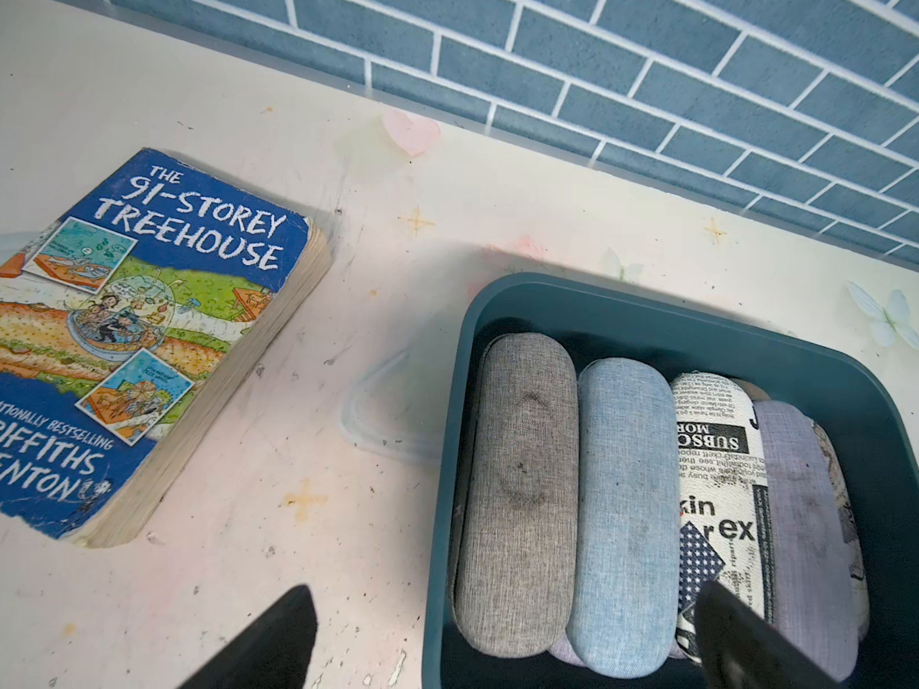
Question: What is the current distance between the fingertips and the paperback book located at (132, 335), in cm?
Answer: 24.7

